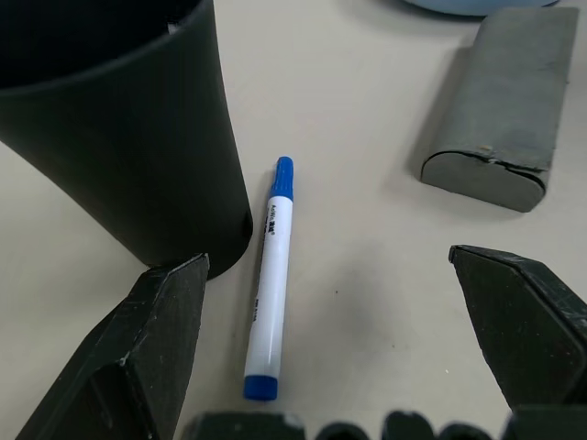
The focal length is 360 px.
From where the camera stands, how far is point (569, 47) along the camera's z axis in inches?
7.86

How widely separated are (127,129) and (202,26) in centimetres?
3.2

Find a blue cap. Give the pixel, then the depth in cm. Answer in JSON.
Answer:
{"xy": [282, 180], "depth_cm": 17.8}

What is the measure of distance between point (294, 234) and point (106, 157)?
0.338ft

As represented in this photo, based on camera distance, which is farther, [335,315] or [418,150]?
[418,150]

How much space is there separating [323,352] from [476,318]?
7.3 centimetres

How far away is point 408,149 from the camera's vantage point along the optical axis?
0.665 ft

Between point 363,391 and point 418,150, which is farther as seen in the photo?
point 418,150

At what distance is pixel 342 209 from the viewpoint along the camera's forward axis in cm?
18.6

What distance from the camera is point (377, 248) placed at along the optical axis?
0.564 feet

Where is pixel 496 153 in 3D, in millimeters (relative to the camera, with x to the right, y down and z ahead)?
(91, -31, 160)

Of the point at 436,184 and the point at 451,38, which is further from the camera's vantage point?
the point at 451,38

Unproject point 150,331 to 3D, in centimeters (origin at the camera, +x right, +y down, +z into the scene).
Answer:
(-2.6, 2.0, 6.4)

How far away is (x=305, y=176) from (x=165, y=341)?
0.142 metres

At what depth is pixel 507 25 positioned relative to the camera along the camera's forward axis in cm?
21.6

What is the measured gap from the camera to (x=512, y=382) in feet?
0.254

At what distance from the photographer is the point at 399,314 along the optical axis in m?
0.153

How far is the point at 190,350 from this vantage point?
8.5cm
